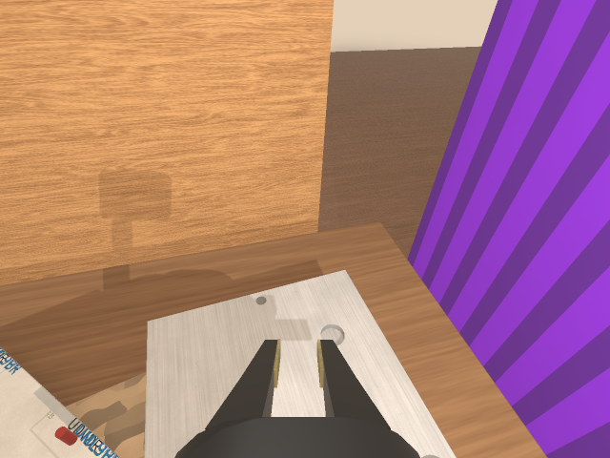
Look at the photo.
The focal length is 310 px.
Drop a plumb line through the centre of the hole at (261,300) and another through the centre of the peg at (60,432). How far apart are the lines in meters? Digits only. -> 0.168
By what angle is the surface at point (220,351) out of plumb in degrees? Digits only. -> 90
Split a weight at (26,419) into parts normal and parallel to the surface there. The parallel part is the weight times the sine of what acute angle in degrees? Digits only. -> 0
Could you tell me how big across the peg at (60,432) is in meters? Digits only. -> 0.007
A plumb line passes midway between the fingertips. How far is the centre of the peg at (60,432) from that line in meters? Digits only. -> 0.175
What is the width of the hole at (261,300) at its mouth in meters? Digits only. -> 0.009
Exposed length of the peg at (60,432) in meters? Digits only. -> 0.019
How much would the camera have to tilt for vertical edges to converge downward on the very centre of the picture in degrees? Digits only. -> 49
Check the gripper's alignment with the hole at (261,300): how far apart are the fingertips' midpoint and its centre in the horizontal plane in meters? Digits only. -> 0.093
